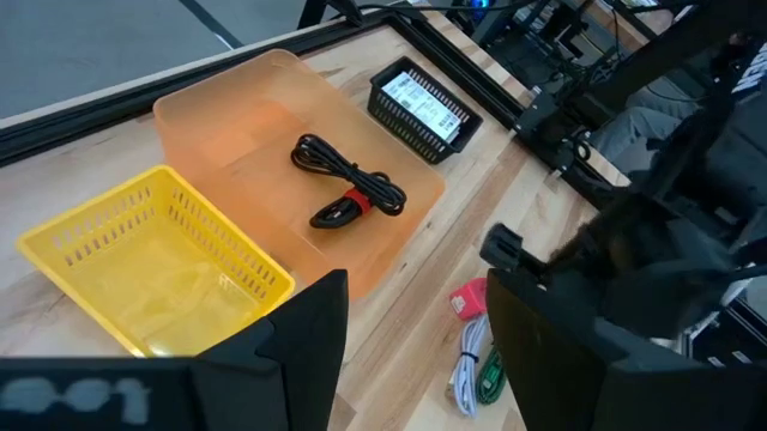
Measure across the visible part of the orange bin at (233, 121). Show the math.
Real size ≈ 26.3 cm
Edge pixels: (195, 85), (399, 252)
Apparent size = √((399 - 195)² + (252 - 85)²) = 264 px
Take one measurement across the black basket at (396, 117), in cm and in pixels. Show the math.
Real size ≈ 15.6 cm
Edge pixels: (376, 74), (462, 146)
Apparent size = √((462 - 376)² + (146 - 74)²) = 112 px
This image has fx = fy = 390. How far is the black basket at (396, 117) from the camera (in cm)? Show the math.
Distance = focal length · real size / apparent size = 390 · 15.6 / 112 = 54.3 cm
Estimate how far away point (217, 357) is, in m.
0.06
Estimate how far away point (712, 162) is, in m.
0.27
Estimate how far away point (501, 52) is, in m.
2.53
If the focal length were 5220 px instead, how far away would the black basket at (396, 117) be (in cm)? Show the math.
Distance = focal length · real size / apparent size = 5220 · 15.6 / 112 = 727.1 cm
